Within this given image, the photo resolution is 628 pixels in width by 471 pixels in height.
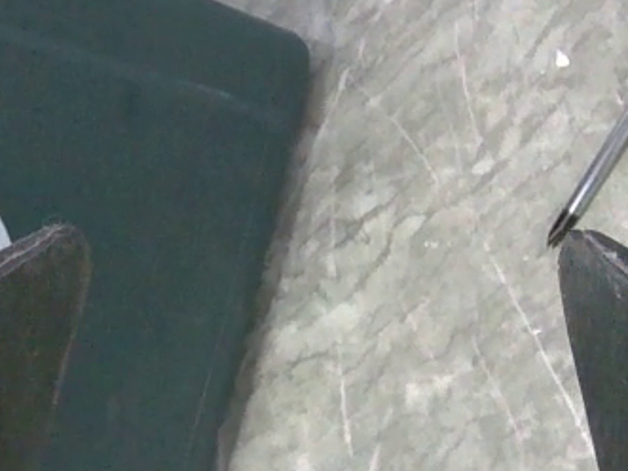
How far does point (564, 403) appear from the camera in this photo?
28.2 centimetres

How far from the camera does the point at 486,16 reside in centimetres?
30.8

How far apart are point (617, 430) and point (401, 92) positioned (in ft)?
0.756

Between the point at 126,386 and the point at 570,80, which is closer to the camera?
the point at 570,80

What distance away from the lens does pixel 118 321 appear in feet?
0.997

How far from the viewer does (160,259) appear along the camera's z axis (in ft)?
1.022

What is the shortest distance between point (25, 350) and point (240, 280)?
8.70 inches

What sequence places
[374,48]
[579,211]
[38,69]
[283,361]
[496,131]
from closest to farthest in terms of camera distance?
1. [38,69]
2. [579,211]
3. [496,131]
4. [374,48]
5. [283,361]

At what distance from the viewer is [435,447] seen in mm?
316

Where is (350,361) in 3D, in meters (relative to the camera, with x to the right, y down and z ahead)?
(0.015, 0.051, 0.344)

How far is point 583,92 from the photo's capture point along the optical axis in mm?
281

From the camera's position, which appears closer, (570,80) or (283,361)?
(570,80)

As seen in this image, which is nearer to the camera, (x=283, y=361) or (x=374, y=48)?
(x=374, y=48)

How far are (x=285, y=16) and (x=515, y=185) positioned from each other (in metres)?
0.146

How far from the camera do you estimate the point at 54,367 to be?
142 mm

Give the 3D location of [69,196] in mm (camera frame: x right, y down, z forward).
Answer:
(-80, -13, 272)

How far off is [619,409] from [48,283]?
91mm

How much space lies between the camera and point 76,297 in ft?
0.508

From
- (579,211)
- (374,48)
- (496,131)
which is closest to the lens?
(579,211)

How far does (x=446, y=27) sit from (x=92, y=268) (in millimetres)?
162

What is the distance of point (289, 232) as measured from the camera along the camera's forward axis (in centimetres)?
37.0

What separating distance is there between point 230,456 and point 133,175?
156 mm

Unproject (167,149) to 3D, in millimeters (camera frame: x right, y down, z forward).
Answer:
(-53, -32, 299)
